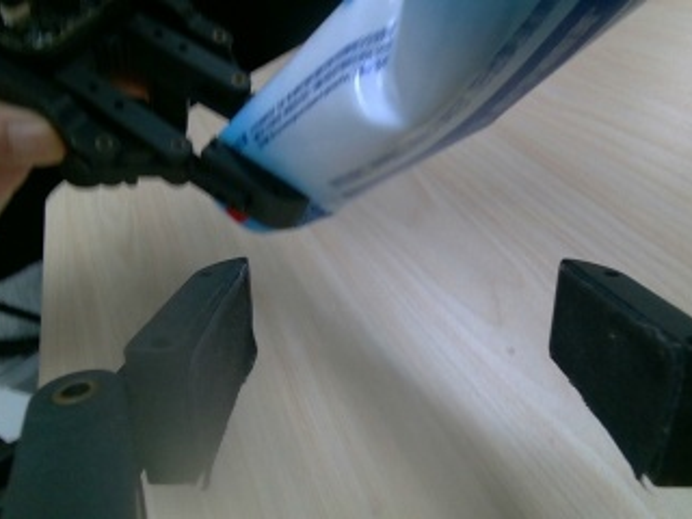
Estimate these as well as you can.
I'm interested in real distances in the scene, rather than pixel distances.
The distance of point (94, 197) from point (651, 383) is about 444 mm.
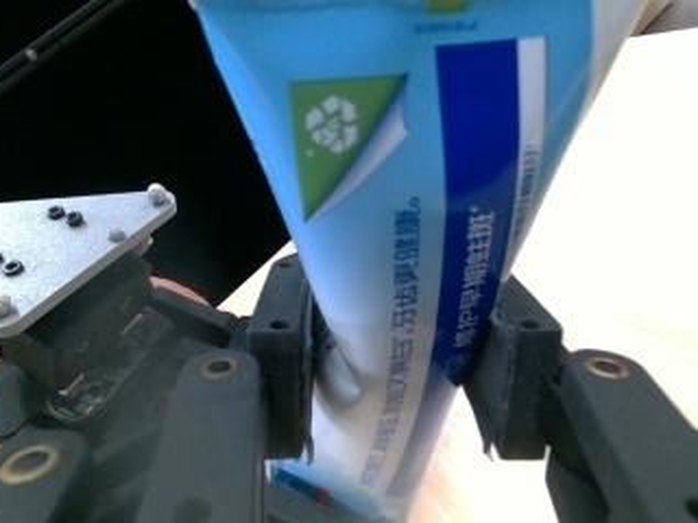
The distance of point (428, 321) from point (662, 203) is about 277 mm.
